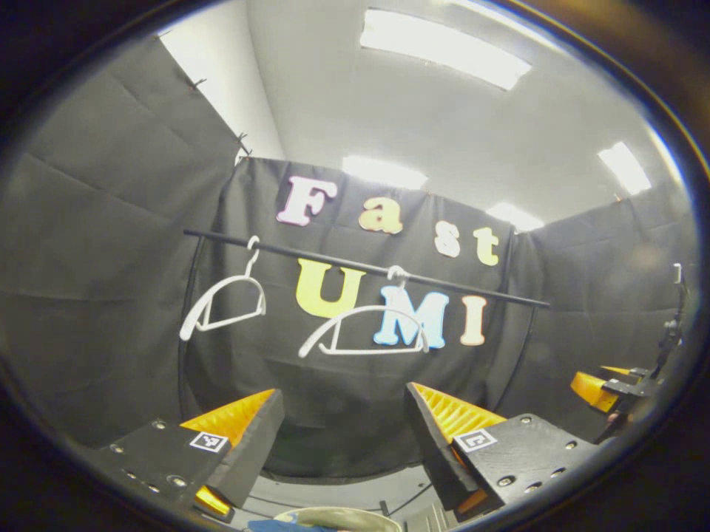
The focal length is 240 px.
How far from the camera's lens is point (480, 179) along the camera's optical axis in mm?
2476

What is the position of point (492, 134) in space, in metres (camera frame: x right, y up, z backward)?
(1.347, 1.433, -1.632)

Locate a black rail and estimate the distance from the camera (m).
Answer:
(367, 267), 0.487 m

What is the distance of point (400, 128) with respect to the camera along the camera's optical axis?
6.324 ft

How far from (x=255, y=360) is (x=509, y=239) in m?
1.739

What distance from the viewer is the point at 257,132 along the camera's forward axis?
64.18 inches

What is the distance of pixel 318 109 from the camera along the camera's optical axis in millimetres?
1777

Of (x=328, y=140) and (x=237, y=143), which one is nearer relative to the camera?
(x=237, y=143)

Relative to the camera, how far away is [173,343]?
76.0cm

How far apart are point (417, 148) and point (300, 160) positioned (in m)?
1.534

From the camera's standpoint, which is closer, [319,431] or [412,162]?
[319,431]

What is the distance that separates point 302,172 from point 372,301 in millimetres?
921

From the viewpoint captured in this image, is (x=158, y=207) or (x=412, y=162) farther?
(x=412, y=162)

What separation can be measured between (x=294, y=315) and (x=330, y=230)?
53.2 centimetres

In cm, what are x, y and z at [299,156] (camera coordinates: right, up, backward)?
(-69.6, 161.9, -268.0)

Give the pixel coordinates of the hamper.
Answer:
[345, 515]

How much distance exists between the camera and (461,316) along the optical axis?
1179 mm

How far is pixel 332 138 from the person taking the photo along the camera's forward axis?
225.4 centimetres

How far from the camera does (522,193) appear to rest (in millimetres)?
2438
